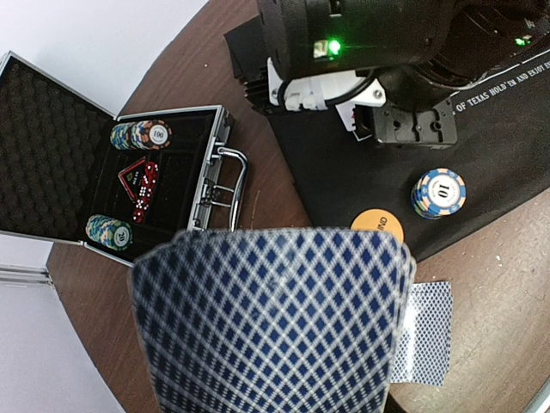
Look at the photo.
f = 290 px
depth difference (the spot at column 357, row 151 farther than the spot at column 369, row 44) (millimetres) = 194
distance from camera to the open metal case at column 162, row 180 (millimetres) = 355
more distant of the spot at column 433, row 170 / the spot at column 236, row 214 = spot at column 236, row 214
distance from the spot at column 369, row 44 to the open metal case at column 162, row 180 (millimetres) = 334
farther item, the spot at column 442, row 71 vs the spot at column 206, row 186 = spot at column 206, row 186
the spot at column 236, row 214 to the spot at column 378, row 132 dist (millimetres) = 180
